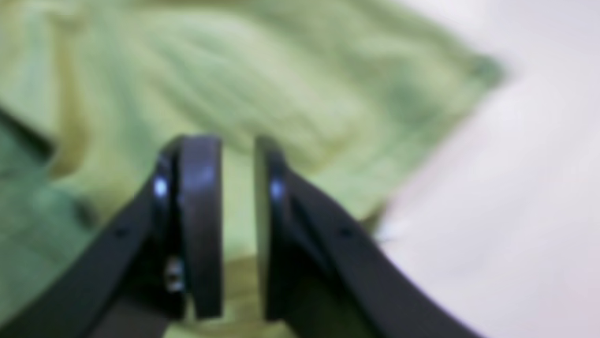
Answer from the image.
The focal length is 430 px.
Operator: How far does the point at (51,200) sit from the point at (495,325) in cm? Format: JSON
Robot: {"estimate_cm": 24.0}
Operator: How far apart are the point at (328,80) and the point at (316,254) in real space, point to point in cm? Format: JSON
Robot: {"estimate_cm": 13.2}
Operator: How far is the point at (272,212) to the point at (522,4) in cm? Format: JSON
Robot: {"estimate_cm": 22.6}
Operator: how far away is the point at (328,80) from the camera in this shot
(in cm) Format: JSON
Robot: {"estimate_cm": 20.1}
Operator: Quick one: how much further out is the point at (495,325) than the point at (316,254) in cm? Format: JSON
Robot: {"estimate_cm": 17.4}
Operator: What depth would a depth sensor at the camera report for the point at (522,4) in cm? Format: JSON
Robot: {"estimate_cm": 25.4}
